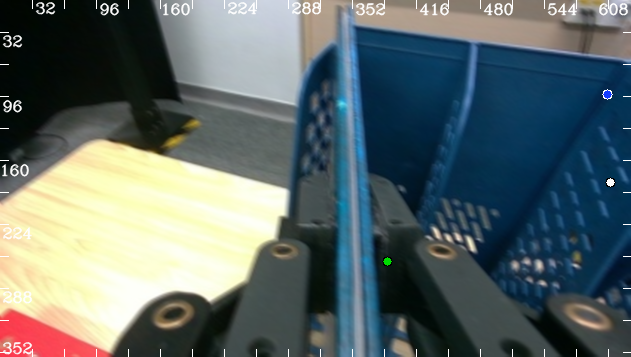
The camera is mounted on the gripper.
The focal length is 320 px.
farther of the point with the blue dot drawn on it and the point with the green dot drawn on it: point with the blue dot drawn on it
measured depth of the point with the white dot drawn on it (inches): 7
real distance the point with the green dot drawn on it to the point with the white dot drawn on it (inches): 7
